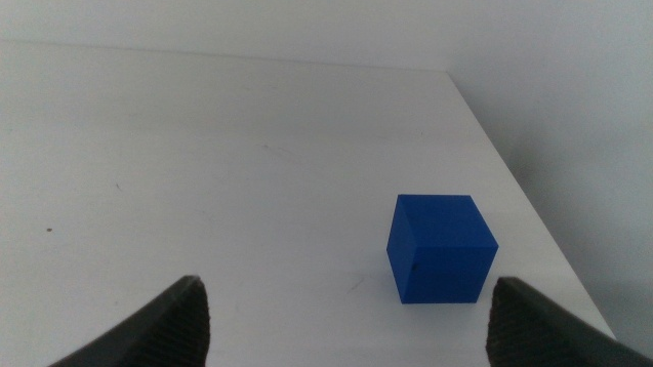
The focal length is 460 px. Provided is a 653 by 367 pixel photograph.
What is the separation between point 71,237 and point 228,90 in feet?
0.854

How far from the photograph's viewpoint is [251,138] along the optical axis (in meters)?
0.450

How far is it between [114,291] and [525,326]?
0.260 metres

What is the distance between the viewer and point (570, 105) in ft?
1.855

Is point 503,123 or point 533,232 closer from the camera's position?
point 533,232

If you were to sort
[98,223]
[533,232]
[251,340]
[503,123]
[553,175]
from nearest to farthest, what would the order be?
[251,340]
[98,223]
[533,232]
[553,175]
[503,123]

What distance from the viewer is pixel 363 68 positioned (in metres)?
0.625

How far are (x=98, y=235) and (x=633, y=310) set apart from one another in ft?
1.552

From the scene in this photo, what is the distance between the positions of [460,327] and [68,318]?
23.6 cm

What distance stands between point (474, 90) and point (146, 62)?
1.442 ft

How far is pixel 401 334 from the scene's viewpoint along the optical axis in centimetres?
28.4

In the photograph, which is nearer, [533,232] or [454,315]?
[454,315]

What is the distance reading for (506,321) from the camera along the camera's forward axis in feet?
0.353

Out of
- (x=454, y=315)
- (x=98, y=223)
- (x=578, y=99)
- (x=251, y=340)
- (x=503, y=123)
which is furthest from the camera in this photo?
(x=503, y=123)

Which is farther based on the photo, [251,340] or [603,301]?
[603,301]

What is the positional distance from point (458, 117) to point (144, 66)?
1.243ft

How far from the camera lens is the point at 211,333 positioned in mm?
271

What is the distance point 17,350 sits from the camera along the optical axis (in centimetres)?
25.1

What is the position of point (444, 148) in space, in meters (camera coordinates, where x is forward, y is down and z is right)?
(0.474, -0.036, 0.120)

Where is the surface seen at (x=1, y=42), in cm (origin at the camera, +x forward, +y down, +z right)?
(57.3, -17.4, -40.2)

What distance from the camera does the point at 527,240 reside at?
1.203 feet

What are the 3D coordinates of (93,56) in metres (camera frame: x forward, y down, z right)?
(0.565, -0.153, -0.282)

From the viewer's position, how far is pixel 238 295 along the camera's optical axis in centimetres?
29.6
